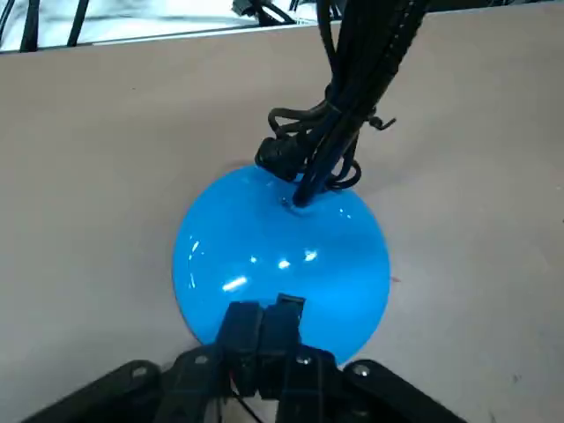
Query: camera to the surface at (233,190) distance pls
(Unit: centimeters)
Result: 22.1
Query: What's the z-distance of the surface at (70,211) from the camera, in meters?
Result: 0.209
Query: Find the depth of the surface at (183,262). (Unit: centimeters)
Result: 20.4
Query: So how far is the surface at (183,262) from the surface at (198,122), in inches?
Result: 4.2
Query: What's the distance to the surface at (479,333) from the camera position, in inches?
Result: 9.1
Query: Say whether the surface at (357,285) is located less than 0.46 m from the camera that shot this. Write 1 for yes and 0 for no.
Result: 1
